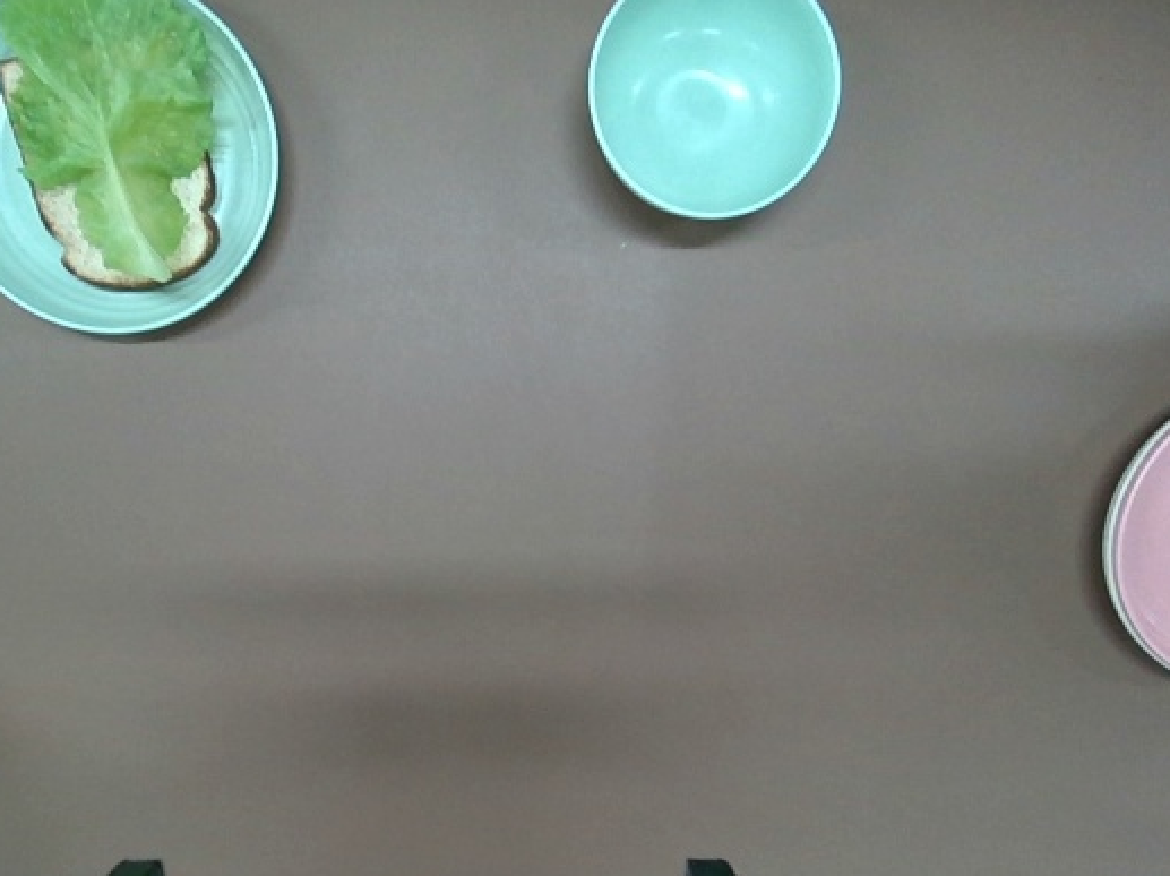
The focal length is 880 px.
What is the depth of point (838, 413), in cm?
54.1
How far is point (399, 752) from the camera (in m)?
0.58
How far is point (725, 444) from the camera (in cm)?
54.4
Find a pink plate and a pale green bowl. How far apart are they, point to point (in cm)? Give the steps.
Pink plate: at (1150, 533), depth ≈ 53.5 cm
Pale green bowl: at (713, 91), depth ≈ 49.8 cm
Gap in the image plane ≈ 37.6 cm
Depth gap = 53.5 - 49.8 = 3.7 cm
Distance = √(gap in the image plane² + depth gap²) = √(37.6² + 3.7²) = 37.8 cm
